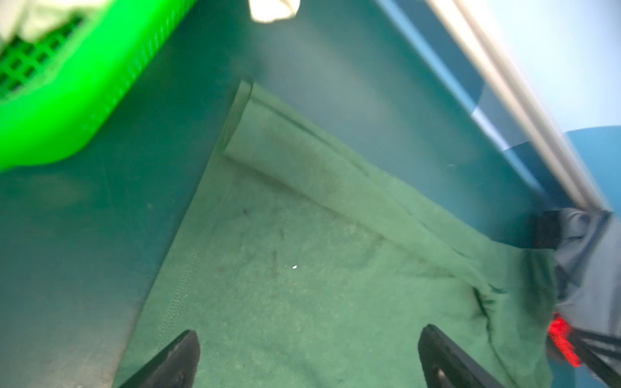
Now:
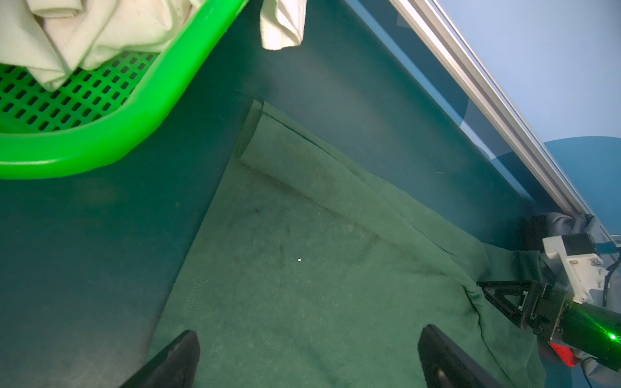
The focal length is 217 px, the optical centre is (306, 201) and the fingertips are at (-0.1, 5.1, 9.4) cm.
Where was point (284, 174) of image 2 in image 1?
[277, 169]
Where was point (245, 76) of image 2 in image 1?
[232, 53]
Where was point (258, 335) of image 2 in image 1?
[247, 355]
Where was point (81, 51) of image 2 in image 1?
[15, 14]
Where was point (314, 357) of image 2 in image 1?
[310, 375]
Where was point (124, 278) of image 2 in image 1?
[85, 296]
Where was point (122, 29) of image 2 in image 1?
out of view
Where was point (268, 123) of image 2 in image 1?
[257, 109]
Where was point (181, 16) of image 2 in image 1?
out of view
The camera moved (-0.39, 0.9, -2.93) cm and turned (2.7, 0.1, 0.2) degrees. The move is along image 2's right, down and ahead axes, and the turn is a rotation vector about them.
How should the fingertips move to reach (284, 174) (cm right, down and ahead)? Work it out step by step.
In image 1: (277, 169)
Lens distortion: small
With the camera's turn undone = (277, 169) rotated by (-2.7, -0.1, -0.2) degrees = (277, 179)
Shift in x = 277 - 284 = -7 px, too small to triangulate
Depth ~ 23.1 cm
Right of the camera ~ -2.3 cm
Down from the camera ~ -2.7 cm
From the fingertips = (right, down, depth) - fingertips = (-2.3, -2.7, 23.1) - (-0.1, 5.1, 9.4) = (-2.2, -7.8, 13.7) cm
Between the fingers? no
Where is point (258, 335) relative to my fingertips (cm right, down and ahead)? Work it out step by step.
In image 1: (247, 355)
Lens distortion: small
With the camera's turn undone = (247, 355) rotated by (-2.7, -0.1, -0.2) degrees = (245, 371)
Shift in y = 371 - 335 = 36 px
Pixels from centre = 371 - 201 = 170 px
Depth = (focal length * move down - pixels from centre * move ahead) / shift = (217 * 0.9 - 170 * (-2.93)) / 36 = (195.3 - (-498.1)) / 36 = 693.4 / 36 = 19.3 cm
Right of the camera ~ -4.2 cm
Down from the camera ~ 11.2 cm
From the fingertips = (right, down, depth) - fingertips = (-4.2, 11.2, 19.3) - (-0.1, 5.1, 9.4) = (-4.1, 6.1, 9.9) cm
Between the fingers? no
